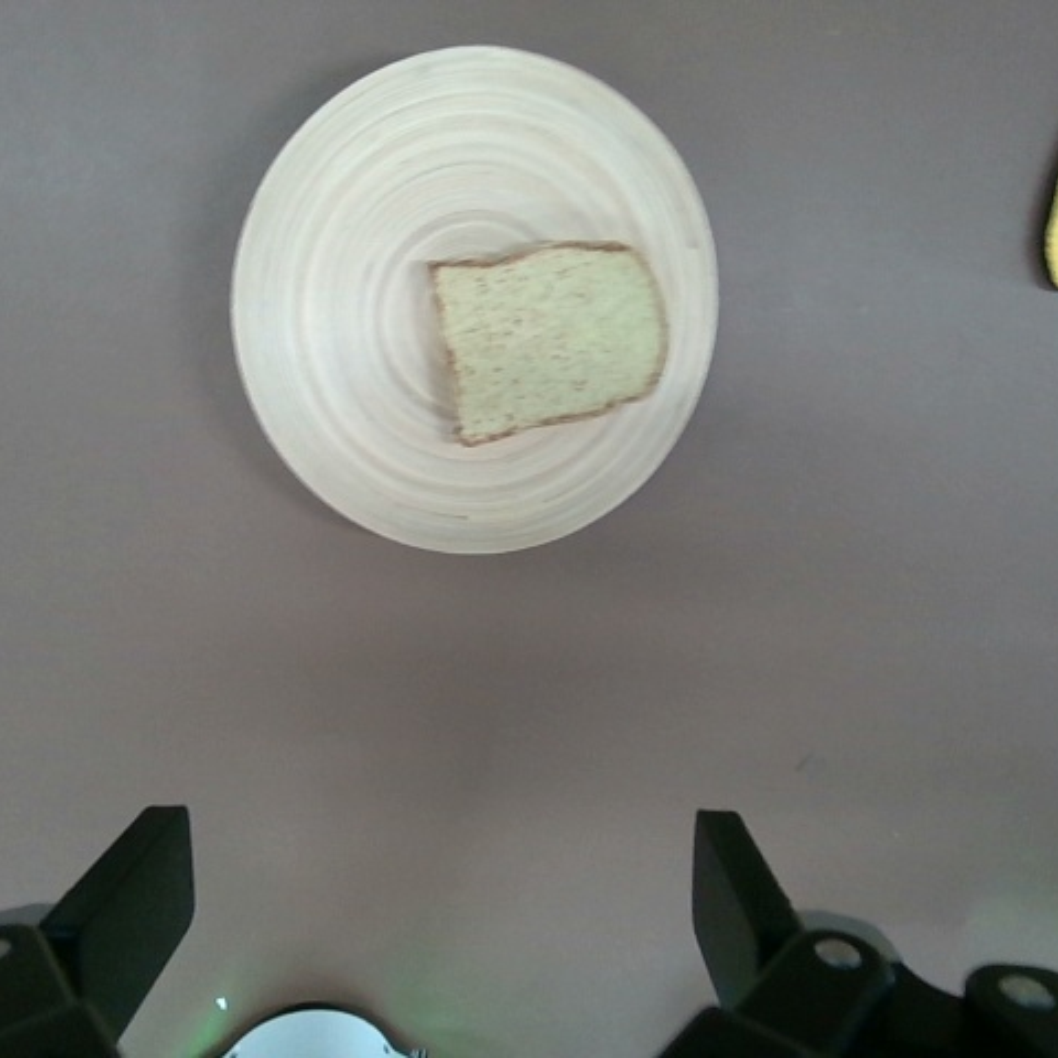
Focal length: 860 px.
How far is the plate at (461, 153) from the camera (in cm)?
51.4
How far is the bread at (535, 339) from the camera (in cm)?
54.8
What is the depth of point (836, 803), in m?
0.755
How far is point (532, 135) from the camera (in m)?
0.513
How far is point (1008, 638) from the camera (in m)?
0.739
